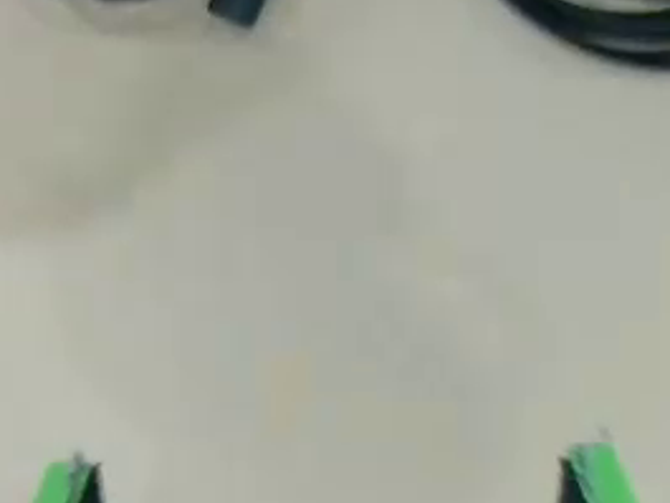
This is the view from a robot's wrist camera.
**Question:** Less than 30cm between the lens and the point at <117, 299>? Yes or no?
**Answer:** No

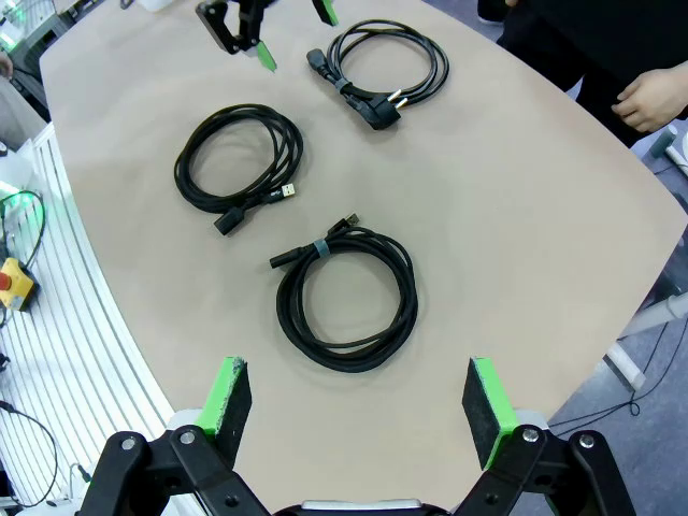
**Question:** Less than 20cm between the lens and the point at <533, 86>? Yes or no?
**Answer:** No

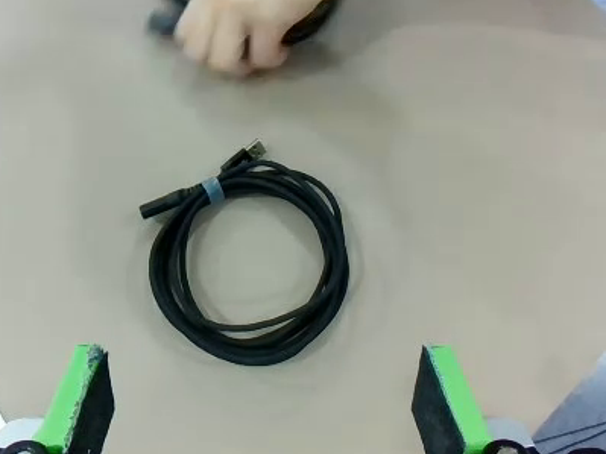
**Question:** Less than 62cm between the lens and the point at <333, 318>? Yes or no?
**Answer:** Yes

